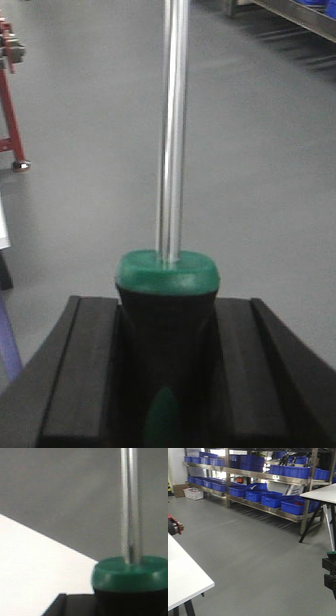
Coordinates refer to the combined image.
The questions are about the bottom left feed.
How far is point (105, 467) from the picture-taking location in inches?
84.62

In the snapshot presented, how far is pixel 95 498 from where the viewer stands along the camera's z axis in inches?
76.32

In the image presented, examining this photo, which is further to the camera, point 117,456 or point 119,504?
point 117,456

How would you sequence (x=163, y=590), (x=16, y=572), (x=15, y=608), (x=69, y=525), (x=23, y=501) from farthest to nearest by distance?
1. (x=23, y=501)
2. (x=69, y=525)
3. (x=16, y=572)
4. (x=15, y=608)
5. (x=163, y=590)

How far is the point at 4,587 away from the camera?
0.59 m

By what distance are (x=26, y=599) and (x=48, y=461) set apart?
69.87 inches

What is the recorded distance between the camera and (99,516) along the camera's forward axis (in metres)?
1.83

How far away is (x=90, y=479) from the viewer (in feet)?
6.81

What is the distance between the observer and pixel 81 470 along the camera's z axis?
2.15 meters

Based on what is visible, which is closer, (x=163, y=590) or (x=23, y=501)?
(x=163, y=590)

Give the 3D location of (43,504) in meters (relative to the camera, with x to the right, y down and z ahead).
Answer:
(-0.201, -0.143, 1.949)

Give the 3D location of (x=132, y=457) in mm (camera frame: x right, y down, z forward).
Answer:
(14, -23, 111)

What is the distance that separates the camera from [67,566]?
604 mm

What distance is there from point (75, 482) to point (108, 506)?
288 mm

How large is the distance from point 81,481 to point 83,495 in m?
0.13

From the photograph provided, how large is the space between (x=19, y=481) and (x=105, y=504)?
0.53m

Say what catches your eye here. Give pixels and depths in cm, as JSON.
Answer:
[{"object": "shaft", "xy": [131, 457], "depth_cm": 11.1}]

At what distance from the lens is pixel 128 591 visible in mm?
100
